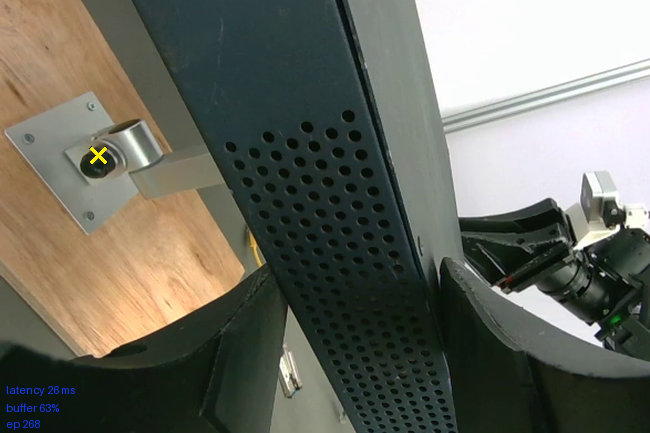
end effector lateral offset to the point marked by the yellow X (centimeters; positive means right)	-21.1
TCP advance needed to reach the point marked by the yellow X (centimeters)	17.2
